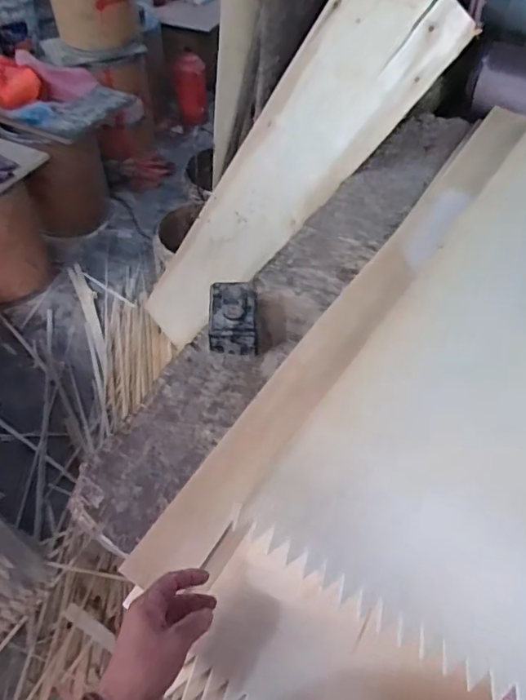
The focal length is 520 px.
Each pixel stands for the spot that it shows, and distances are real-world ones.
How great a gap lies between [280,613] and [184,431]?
27.6cm

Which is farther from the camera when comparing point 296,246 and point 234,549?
point 296,246

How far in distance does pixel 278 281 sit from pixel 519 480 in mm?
492

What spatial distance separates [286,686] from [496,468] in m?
0.32

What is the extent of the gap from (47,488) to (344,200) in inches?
44.98

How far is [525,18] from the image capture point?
113.9cm

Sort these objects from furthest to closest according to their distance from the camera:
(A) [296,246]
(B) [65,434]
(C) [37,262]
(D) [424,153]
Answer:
(C) [37,262], (B) [65,434], (D) [424,153], (A) [296,246]

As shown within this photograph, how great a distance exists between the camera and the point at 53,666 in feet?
4.02

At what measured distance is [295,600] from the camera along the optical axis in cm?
53.8

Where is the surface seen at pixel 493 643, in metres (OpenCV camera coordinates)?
(0.200, 0.255, 0.453)

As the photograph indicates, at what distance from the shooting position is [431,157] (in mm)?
1162

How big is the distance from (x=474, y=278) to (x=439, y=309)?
0.11m

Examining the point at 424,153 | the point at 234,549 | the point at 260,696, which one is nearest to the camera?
the point at 260,696

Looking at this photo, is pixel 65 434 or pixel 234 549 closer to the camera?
pixel 234 549

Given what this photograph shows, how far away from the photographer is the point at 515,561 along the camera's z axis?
50.7cm

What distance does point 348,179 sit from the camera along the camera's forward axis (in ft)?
3.67

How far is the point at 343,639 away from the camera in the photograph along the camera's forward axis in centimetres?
50.0

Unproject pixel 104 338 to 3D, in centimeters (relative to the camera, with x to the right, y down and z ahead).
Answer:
(-56.6, -4.2, 185.9)

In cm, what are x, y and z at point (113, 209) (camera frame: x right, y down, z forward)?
(-66.8, -62.8, 232.9)

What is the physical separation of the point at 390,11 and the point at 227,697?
1114mm

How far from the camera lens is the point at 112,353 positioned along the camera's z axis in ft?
5.91

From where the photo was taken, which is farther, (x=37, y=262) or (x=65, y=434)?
(x=37, y=262)

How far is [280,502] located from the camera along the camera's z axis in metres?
0.53
